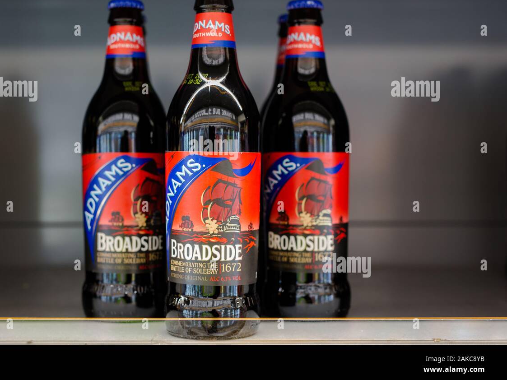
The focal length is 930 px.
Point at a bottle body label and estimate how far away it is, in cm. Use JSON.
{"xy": [211, 217], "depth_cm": 68.2}
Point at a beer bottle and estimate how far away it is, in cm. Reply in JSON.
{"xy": [211, 185], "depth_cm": 68.1}
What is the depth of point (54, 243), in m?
0.925
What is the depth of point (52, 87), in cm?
93.5
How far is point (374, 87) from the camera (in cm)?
93.9
